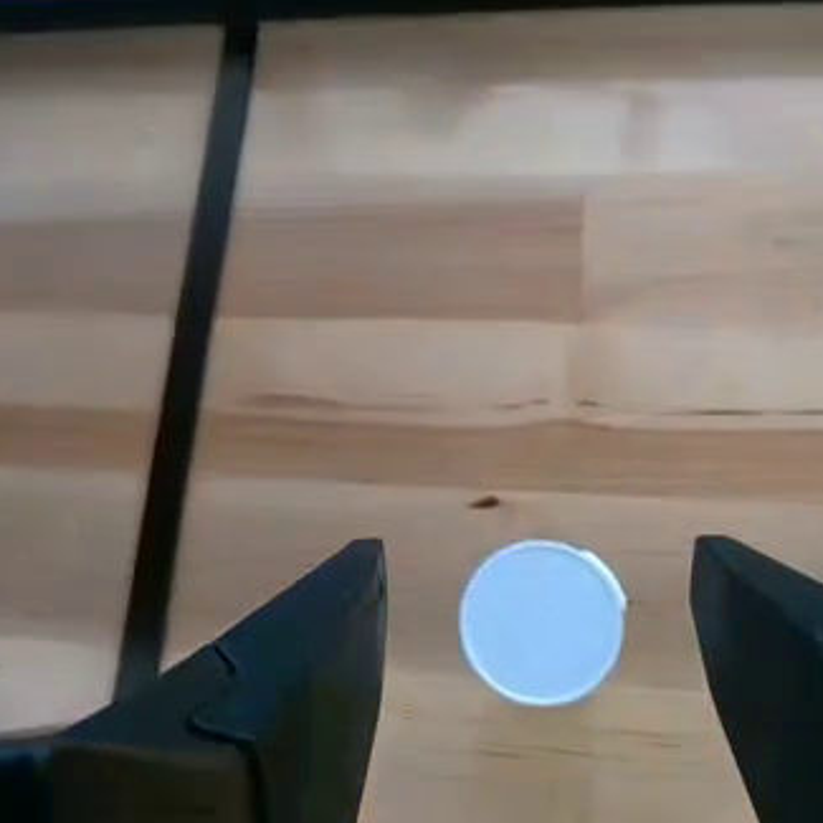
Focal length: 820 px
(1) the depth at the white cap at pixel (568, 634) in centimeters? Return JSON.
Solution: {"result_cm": 12.9}
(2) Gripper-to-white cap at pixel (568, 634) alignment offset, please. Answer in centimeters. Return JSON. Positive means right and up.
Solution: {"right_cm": 0.4, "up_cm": -2.0}
